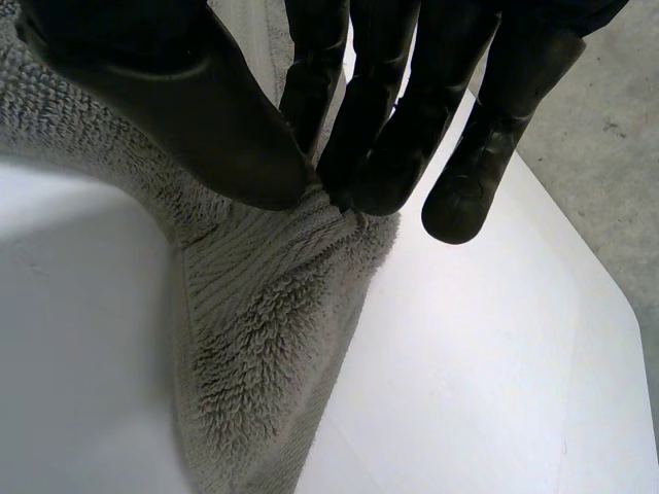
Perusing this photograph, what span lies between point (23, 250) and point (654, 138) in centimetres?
63.4

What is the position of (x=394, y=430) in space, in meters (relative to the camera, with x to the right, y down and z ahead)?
(0.029, 0.079, 0.171)

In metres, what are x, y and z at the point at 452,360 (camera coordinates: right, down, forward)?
(0.069, 0.064, 0.219)

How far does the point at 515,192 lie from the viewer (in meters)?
0.456

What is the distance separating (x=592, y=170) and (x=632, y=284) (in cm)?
17.2

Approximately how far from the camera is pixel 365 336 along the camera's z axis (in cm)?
18.6

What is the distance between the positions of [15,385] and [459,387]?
0.625 ft

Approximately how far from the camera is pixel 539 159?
56.9 cm

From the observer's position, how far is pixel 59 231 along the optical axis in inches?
4.85

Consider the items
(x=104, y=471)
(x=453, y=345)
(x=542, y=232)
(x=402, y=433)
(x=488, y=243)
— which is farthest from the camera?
(x=542, y=232)

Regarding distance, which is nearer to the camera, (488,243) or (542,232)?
(488,243)

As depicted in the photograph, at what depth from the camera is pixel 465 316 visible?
0.249 meters

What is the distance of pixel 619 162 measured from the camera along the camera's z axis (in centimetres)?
52.1

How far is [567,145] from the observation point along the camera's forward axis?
0.545m

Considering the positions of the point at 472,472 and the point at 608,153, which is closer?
the point at 472,472

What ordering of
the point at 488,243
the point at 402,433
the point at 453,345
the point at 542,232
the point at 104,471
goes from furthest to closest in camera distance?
the point at 542,232, the point at 488,243, the point at 453,345, the point at 402,433, the point at 104,471

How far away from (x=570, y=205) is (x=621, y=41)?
207 mm

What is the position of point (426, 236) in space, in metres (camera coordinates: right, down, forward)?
(0.066, -0.005, 0.266)

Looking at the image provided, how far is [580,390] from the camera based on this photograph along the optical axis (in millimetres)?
314

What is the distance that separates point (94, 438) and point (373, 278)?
0.138m

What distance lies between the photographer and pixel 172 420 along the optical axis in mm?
120

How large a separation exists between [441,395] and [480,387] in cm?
3.9

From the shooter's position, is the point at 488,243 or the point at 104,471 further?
the point at 488,243
